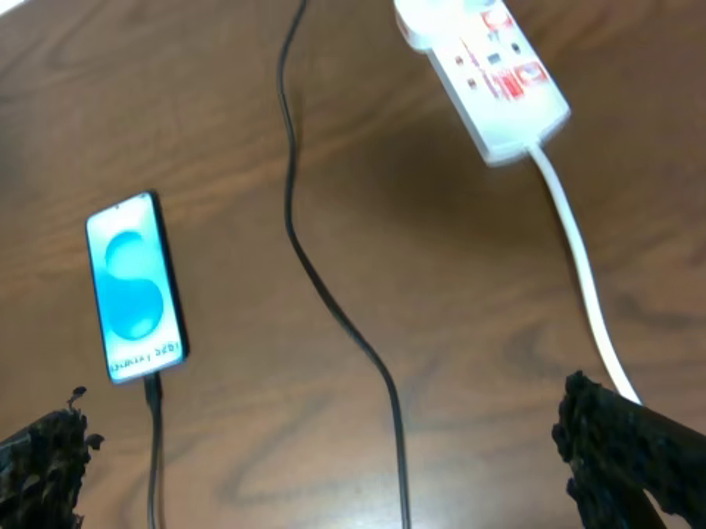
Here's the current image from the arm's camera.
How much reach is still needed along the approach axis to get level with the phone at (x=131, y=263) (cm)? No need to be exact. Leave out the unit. 30
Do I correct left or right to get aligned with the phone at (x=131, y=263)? left
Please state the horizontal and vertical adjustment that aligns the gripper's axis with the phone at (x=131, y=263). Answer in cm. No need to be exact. left: 15 / down: 10
